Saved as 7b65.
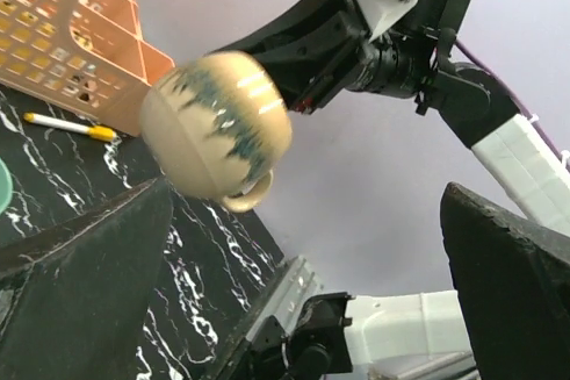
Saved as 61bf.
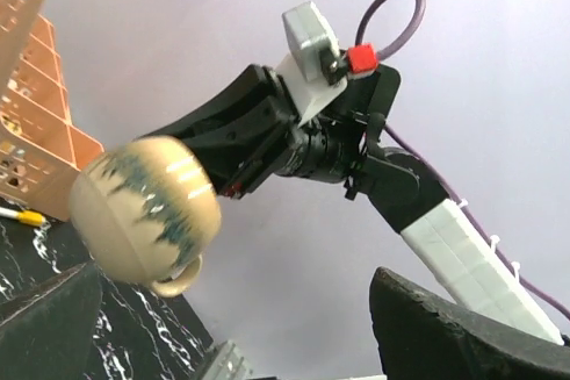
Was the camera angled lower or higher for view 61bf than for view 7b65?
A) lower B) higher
B) higher
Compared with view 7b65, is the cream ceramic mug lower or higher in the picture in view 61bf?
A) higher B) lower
B) lower
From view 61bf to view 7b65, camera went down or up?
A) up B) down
B) down
